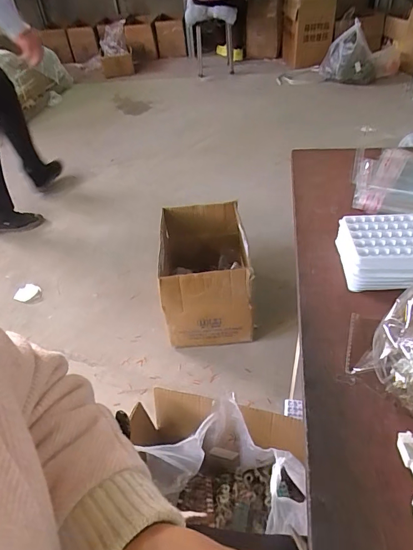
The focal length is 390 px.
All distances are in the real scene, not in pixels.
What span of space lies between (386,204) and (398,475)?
1.184 feet

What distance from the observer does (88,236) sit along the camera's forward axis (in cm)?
185.1

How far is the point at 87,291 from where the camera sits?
1.599m

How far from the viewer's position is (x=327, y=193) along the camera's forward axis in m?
0.614

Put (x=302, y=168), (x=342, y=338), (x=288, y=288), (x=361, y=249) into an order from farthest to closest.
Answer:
(x=288, y=288) → (x=302, y=168) → (x=361, y=249) → (x=342, y=338)

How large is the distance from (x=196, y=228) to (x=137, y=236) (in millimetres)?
410

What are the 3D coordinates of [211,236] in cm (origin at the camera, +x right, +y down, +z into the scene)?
(1.9, -13.8, 141.2)

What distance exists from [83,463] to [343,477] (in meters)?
0.204

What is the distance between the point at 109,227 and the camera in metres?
1.887

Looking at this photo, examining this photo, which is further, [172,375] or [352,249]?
[172,375]

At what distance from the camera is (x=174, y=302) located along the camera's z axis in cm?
118.3

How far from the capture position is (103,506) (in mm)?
252

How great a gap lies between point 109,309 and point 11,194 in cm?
86.5

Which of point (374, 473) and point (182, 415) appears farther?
point (182, 415)

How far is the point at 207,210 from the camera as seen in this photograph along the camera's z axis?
4.402 feet

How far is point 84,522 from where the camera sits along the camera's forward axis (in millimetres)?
251

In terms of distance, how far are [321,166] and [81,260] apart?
133.4 centimetres

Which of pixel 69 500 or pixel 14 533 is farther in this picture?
pixel 69 500

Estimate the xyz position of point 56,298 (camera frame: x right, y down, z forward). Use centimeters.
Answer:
(-61.4, 9.5, 162.0)

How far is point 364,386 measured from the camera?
37.5 cm

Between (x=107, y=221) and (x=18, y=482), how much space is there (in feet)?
5.878

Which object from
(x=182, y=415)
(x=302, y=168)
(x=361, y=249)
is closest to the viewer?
(x=361, y=249)

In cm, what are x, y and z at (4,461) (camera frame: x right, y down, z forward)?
(-10.9, 10.1, 21.3)
